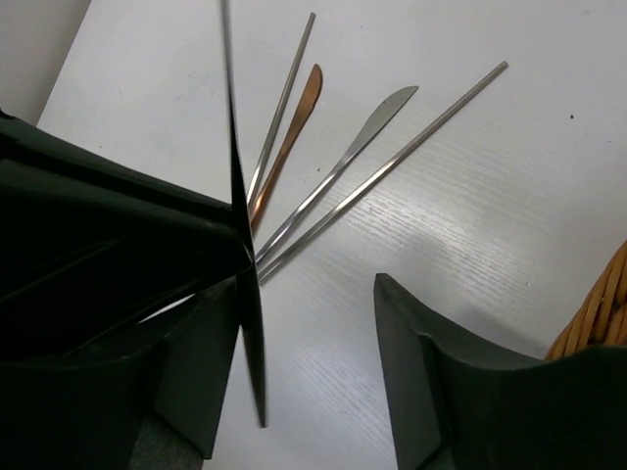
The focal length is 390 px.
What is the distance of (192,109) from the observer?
1.271 ft

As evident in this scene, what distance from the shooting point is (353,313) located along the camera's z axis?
26.4cm

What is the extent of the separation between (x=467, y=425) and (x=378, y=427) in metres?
0.21

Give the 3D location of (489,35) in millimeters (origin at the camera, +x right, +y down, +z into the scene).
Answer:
(109, -129, 249)

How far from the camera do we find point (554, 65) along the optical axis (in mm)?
226

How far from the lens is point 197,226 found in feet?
0.35

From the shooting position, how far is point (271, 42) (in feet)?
1.14

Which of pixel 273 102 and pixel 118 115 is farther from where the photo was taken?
pixel 118 115

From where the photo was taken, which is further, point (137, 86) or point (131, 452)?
point (137, 86)

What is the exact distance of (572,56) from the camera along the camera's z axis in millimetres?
222

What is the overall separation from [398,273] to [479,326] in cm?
5.8

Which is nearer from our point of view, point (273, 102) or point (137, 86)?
point (273, 102)

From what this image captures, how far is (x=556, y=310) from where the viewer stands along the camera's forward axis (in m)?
0.20

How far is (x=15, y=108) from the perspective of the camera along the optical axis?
1.808 ft

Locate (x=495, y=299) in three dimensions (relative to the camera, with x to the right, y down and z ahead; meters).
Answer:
(0.100, 0.039, 0.222)

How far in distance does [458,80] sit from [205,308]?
0.23m
